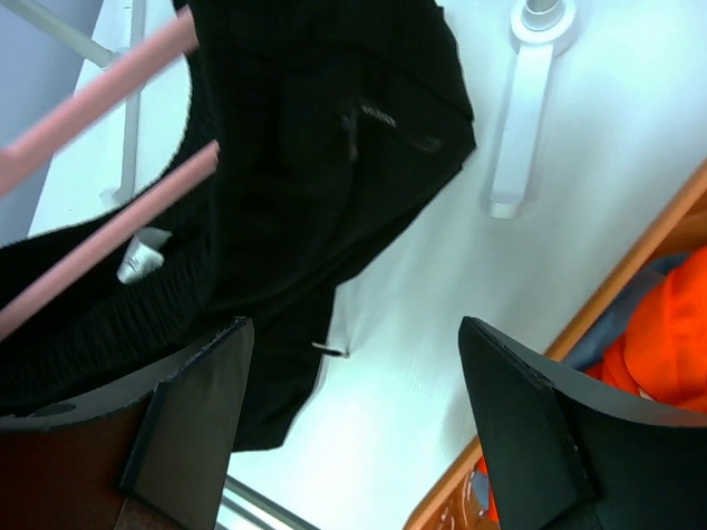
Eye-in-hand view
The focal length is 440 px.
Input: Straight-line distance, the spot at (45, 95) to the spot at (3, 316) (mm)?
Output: Approx. 591 mm
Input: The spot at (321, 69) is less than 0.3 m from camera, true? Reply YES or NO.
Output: YES
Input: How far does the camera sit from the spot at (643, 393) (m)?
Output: Approx. 0.22 m
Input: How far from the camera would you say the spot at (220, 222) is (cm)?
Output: Approx. 18 cm
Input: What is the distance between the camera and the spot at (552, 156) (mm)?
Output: Approx. 395 mm
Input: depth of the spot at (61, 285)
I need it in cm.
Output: Approx. 20 cm
